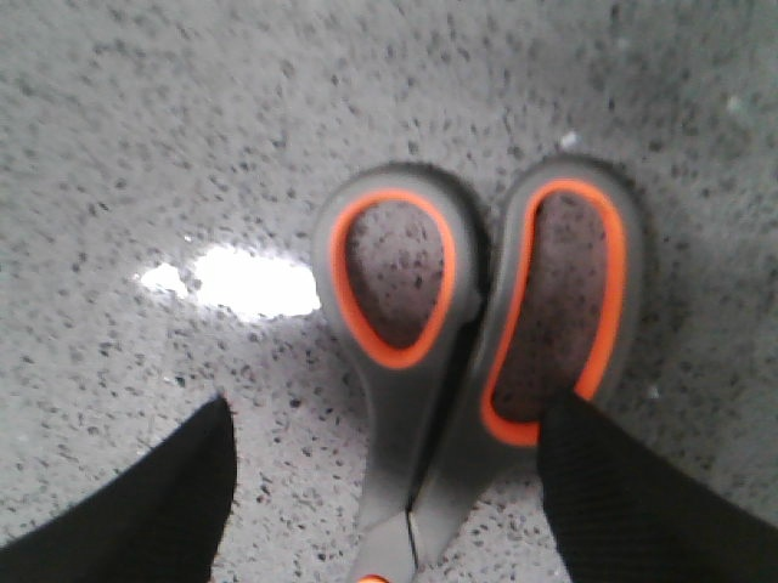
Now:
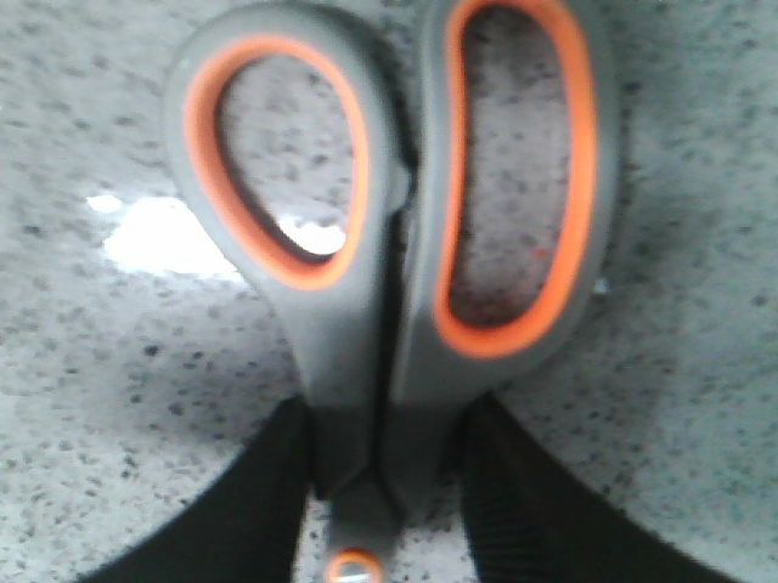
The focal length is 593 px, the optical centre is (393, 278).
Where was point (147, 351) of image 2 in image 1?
[293, 404]
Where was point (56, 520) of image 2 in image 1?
hidden
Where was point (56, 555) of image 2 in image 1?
hidden
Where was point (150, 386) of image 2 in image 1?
[289, 431]
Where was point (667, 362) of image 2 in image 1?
[706, 458]
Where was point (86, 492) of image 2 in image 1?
hidden
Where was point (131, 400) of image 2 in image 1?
[273, 439]
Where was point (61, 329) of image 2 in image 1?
[231, 380]
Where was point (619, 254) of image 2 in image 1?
[669, 367]
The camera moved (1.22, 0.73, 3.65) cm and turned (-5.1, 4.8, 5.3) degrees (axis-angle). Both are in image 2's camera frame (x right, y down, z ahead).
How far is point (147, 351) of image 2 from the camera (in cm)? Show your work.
In image 1: (293, 404)
Lens distortion: small
Without the rotation = (293, 404) rotated by (5.1, -4.8, -5.3) degrees = (253, 362)
Shift in x = 253 - 147 = 106 px
Pixels from centre = 253 - 393 = -140 px
Depth = (focal length * move right - pixels from centre * move ahead) / shift = (593 * 1.22 - (-140) * 3.65) / 106 = (723.46 - (-511)) / 106 = 1234.46 / 106 = 11.6 cm
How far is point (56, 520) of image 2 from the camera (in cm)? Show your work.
In image 1: hidden, so can't triangulate
Estimated depth ≈ 13.1 cm
